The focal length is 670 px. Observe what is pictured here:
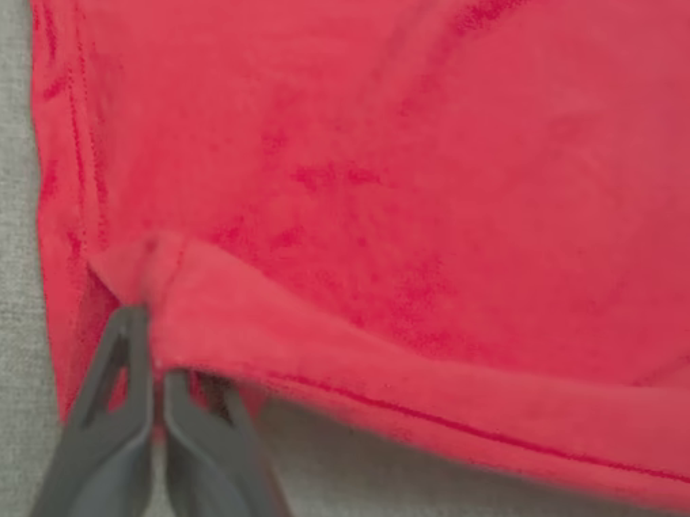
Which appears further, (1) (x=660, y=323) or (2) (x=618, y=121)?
(2) (x=618, y=121)

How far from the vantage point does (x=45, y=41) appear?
0.615ft

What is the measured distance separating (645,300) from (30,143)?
0.188m

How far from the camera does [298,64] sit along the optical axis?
0.224m

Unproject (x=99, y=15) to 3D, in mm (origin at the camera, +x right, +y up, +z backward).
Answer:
(-76, 78, -201)

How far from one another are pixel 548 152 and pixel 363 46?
2.80 inches

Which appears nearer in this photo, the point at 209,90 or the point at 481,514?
the point at 481,514

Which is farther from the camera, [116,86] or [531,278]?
[531,278]

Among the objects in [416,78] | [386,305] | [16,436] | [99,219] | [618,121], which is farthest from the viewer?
[618,121]

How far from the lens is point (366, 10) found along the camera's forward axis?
25.4cm

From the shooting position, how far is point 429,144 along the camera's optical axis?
22.7cm

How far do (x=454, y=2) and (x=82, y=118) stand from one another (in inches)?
6.09

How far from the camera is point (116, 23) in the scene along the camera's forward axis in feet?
0.664

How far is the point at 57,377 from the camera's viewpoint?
14.0cm

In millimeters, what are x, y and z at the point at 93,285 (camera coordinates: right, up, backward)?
(-57, -6, -145)

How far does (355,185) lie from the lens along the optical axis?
20.7 centimetres

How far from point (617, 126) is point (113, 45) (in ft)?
0.589

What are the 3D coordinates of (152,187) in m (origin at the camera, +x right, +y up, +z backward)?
(-0.051, 0.019, -0.175)

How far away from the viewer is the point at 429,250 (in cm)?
20.5

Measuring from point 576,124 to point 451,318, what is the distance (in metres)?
0.103

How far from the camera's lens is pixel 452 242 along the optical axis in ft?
0.690

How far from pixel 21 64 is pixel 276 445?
5.17 inches

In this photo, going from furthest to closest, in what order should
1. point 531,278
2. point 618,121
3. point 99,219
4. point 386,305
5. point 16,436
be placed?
point 618,121 → point 531,278 → point 386,305 → point 99,219 → point 16,436
